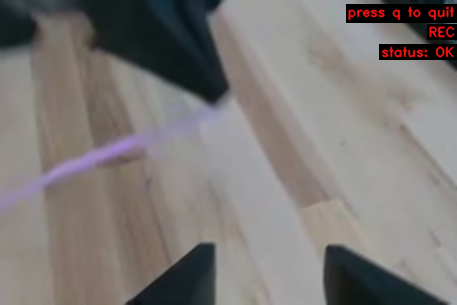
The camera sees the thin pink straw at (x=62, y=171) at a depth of 346mm.
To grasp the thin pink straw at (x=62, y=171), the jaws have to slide left.
